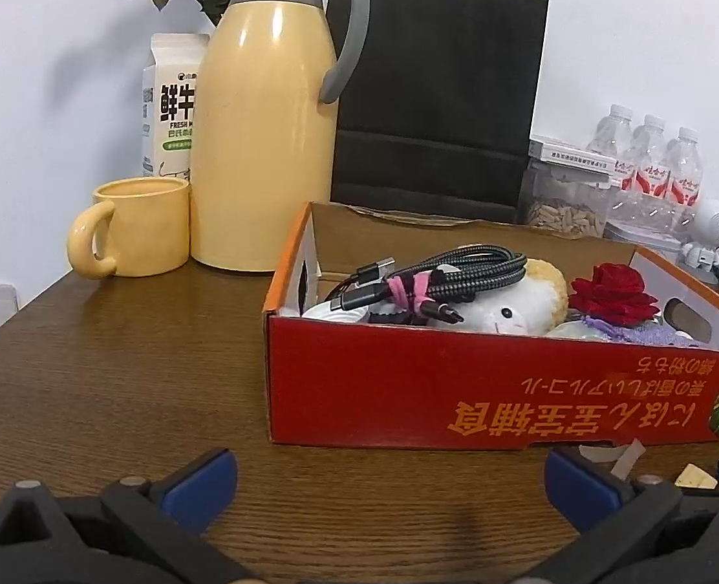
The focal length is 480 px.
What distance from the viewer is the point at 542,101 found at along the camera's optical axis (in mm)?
617

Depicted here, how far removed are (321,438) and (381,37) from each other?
0.459 meters

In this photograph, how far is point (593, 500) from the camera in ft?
0.325

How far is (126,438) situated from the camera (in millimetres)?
221

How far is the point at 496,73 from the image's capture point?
0.502 metres

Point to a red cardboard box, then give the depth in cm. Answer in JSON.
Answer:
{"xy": [524, 405], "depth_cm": 22.1}

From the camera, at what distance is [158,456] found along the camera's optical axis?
21.2cm

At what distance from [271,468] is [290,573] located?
0.061m

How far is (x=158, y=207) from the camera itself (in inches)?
15.80

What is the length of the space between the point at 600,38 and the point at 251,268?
1.922 ft

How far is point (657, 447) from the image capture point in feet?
0.785

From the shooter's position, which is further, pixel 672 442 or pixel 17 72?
pixel 17 72

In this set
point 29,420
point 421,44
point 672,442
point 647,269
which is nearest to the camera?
point 29,420

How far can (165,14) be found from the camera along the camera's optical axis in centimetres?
57.8

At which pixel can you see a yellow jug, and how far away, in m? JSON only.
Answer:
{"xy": [266, 114], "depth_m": 0.389}

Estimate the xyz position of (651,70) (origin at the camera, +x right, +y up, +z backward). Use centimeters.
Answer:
(43.4, 35.1, -58.3)

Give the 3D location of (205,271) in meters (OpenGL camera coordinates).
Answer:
(-0.145, 0.021, -0.439)

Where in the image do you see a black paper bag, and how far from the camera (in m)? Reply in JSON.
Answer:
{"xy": [439, 100], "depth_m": 0.523}

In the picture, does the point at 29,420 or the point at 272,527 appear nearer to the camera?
the point at 272,527

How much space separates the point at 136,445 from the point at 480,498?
0.562 ft
